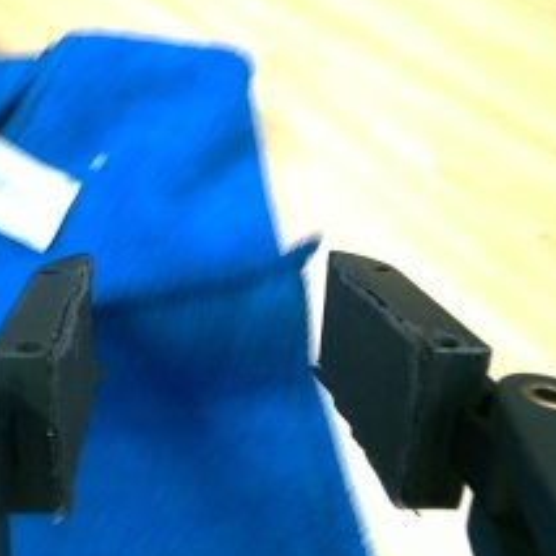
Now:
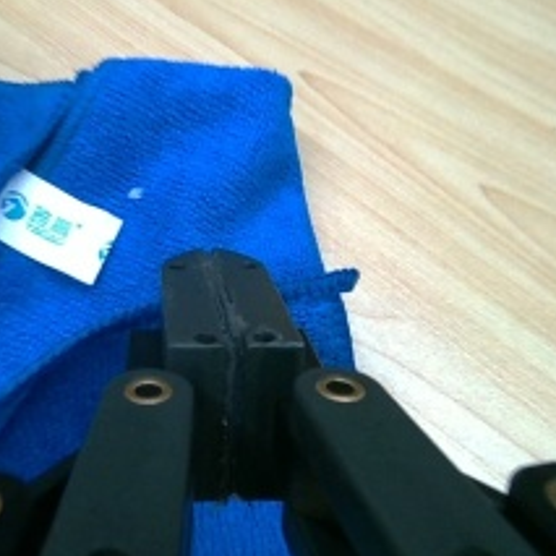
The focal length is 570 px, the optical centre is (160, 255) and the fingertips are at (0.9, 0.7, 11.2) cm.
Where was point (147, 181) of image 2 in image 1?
[109, 150]
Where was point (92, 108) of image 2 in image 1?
[55, 82]
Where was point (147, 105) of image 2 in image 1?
[108, 80]
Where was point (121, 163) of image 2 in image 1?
[84, 133]
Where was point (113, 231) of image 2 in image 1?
[70, 196]
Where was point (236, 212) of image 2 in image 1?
[194, 183]
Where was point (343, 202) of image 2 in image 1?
[305, 171]
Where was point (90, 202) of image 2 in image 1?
[56, 169]
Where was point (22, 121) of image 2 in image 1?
out of view
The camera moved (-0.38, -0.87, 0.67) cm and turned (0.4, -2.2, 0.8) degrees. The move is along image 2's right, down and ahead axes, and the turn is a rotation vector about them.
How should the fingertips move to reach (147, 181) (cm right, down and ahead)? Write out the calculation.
Match in image 1: (109, 150)
Lens distortion: small
Corrected for the turn = (109, 150) rotated by (-0.4, 2.2, -0.8) degrees = (130, 155)
Shift in y = 155 - 181 = -26 px
Pixels from centre = 155 - 255 = -100 px
Depth = (focal length × move down - pixels from centre × move ahead) / shift = (570 × (-0.87) - (-100) × 0.67) / (-26) = (-495.9 - (-67)) / (-26) = -428.9 / (-26) = 16.5 cm
Right of the camera = (x - centre x) × depth / focal length = (147 - 160) × 16.5 / 570 = -0.4 cm
Down from the camera = (y - centre y) × depth / focal length = (181 - 255) × 16.5 / 570 = -2.1 cm
Offset = (right, down, depth) - fingertips = (-0.4, -2.1, 16.5) - (0.9, 0.7, 11.2) = (-1.3, -2.8, 5.3) cm
Would closing now pinch that exact spot? no
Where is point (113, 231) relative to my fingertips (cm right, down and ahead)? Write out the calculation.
Match in image 1: (70, 196)
Lens distortion: small
Corrected for the turn = (70, 196) rotated by (-0.4, 2.2, -0.8) degrees = (92, 201)
Shift in y = 201 - 231 = -30 px
Pixels from centre = 201 - 255 = -54 px
Depth = (focal length × move down - pixels from centre × move ahead) / shift = (570 × (-0.87) - (-54) × 0.67) / (-30) = (-495.9 - (-36.18)) / (-30) = -459.72 / (-30) = 15.3 cm
Right of the camera = (x - centre x) × depth / focal length = (113 - 160) × 15.3 / 570 = -1.3 cm
Down from the camera = (y - centre y) × depth / focal length = (231 - 255) × 15.3 / 570 = -0.6 cm
Offset = (right, down, depth) - fingertips = (-1.3, -0.6, 15.3) - (0.9, 0.7, 11.2) = (-2.2, -1.3, 4.1) cm
Would closing now pinch that exact spot? no
